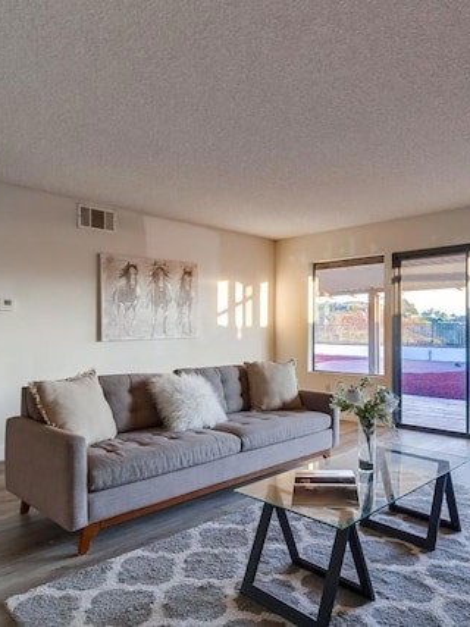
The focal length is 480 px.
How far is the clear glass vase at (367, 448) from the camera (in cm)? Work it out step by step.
Edge pixels: (366, 427), (366, 471)
True size ≈ 24.9 cm
Size in pixels = 471 − 427 = 44 px
Depth = focal length × true size ÷ size in pixels = 480 × 24.9 ÷ 44 = 271.6 cm
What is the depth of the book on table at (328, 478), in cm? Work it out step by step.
Edge pixels: (294, 477), (355, 477)
True size ≈ 31.5 cm
Size in pixels = 355 − 294 = 61 px
Depth = focal length × true size ÷ size in pixels = 480 × 31.5 ÷ 61 = 247.9 cm
